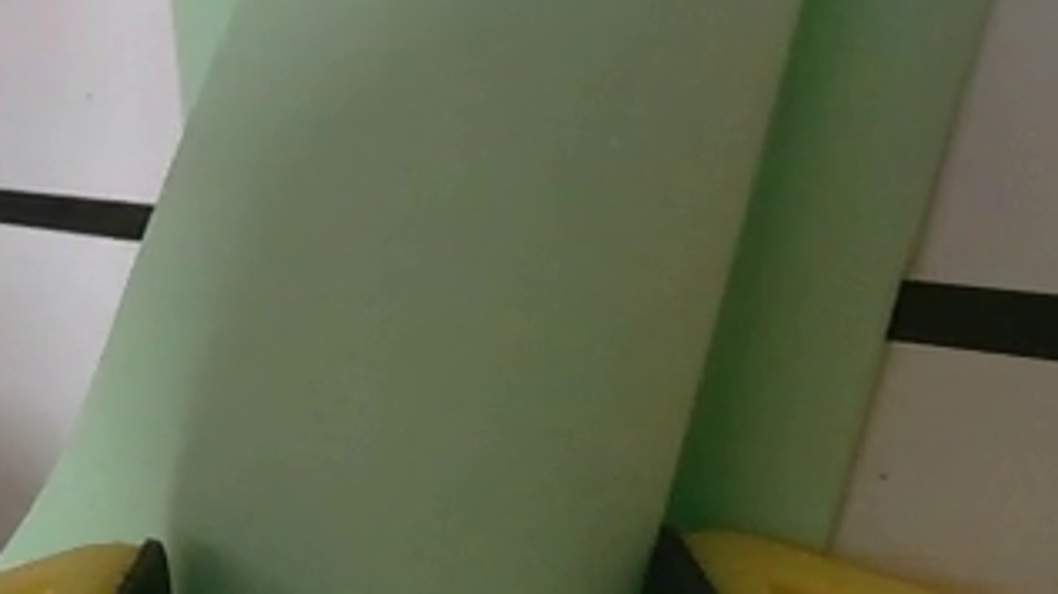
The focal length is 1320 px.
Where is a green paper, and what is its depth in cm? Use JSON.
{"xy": [392, 405], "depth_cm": 9.0}
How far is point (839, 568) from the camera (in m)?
0.081
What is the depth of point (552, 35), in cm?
8.4
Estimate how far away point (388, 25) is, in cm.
8.9
